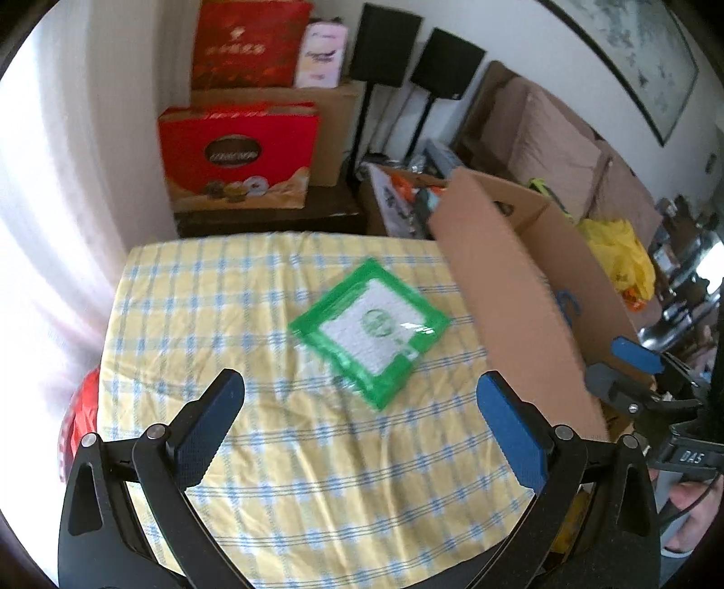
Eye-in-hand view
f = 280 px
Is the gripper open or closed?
The gripper is open.
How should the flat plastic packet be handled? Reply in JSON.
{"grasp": "pinch opposite edges", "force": "gentle", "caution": "the thin plastic may slip or tear"}
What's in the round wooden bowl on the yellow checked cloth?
There's no bowl there, just a packet.
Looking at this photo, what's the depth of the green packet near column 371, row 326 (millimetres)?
273 millimetres
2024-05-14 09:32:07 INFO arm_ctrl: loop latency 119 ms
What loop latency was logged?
119 ms
